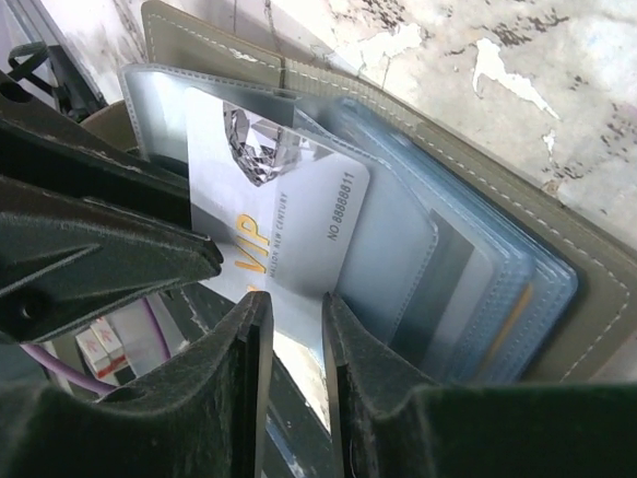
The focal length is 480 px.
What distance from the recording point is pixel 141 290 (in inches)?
6.00

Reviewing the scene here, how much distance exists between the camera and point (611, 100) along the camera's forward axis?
0.077 metres

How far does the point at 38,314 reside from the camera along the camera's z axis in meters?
0.158

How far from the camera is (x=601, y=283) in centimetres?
8.4

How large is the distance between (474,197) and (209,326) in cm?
23.7

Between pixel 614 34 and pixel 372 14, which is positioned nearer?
pixel 614 34

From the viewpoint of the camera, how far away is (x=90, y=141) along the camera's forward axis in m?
0.151

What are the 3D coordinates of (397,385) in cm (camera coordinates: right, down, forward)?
(1.3, 2.4, 7.7)

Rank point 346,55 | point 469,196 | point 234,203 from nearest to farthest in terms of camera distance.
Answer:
point 469,196, point 346,55, point 234,203

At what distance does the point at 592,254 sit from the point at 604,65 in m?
0.032

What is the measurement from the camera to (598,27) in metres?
0.075

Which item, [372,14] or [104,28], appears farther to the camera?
[104,28]

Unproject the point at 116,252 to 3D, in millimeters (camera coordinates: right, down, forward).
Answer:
(-60, 4, 140)

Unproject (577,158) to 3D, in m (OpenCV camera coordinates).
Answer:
(0.046, -0.014, 0.084)

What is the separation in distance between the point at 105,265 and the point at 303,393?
117 mm

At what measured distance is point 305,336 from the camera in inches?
6.45

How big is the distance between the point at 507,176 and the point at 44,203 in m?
0.121

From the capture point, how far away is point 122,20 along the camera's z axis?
0.240 m

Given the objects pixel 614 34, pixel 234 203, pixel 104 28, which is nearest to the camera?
pixel 614 34

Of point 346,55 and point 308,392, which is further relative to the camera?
point 308,392

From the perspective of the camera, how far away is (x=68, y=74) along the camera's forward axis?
357 mm

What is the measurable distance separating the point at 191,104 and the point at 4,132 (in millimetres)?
63
